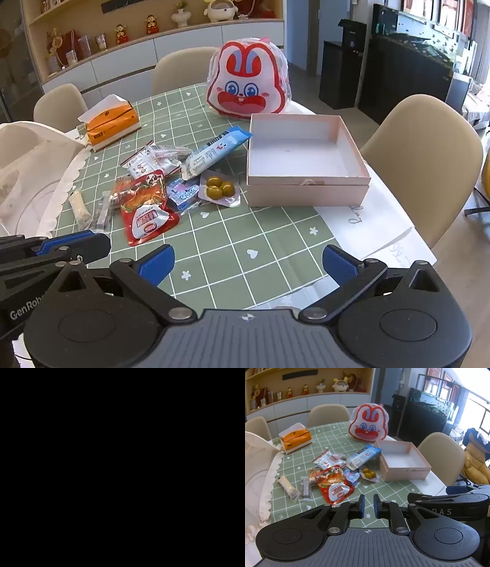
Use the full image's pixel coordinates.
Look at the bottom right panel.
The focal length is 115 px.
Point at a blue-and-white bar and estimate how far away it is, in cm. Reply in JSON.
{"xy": [363, 456], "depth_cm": 43.5}
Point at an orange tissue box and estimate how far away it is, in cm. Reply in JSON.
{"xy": [296, 440], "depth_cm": 46.3}
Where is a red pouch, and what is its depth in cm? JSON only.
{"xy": [335, 484], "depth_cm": 34.7}
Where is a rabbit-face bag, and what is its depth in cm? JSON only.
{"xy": [369, 423], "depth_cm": 54.5}
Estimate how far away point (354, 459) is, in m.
0.438
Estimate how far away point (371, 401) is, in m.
2.944
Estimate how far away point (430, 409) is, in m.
1.695
